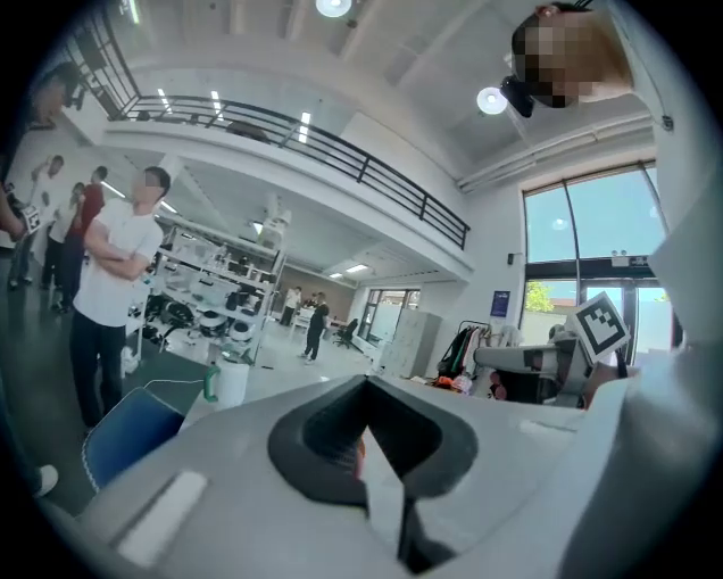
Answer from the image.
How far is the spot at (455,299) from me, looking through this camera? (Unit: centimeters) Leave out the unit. 339.8
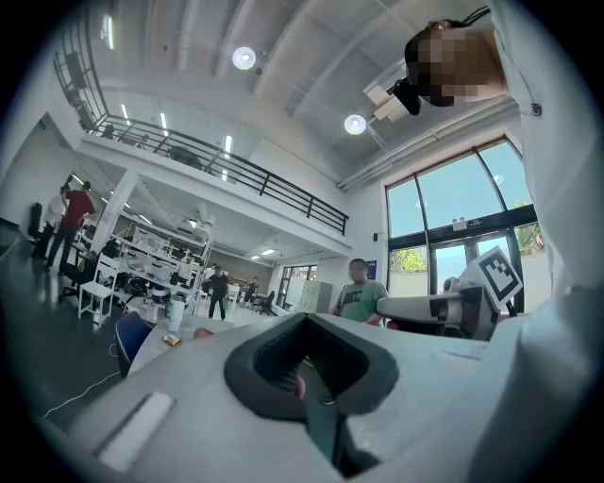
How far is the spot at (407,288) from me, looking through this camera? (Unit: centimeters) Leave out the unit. 263.2
